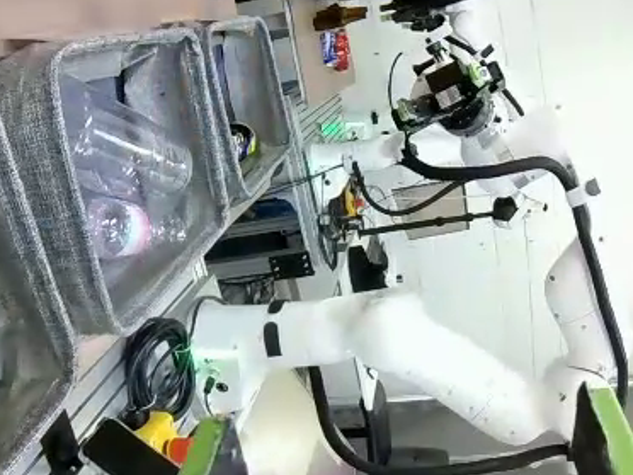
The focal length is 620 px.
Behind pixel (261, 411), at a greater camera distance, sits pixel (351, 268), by 113 cm.
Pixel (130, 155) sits 64 cm from the camera.
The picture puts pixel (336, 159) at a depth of 214 cm.
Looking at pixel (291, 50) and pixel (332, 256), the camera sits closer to pixel (291, 50).
